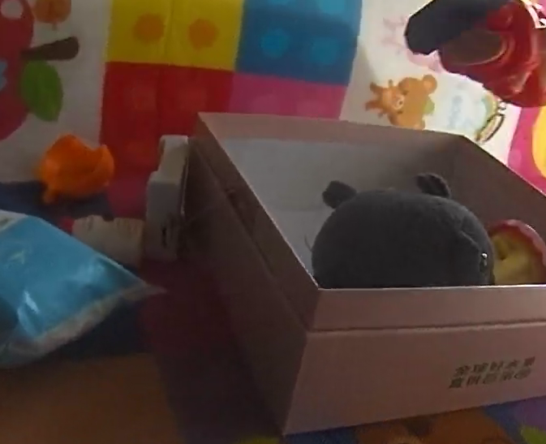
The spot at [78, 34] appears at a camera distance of 16 in.
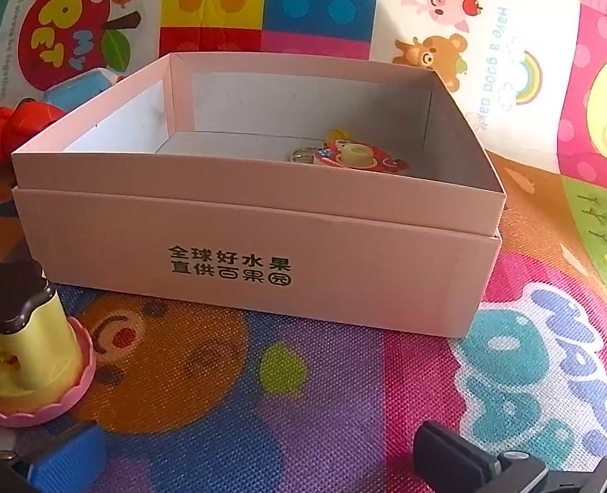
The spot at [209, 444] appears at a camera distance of 6 in.
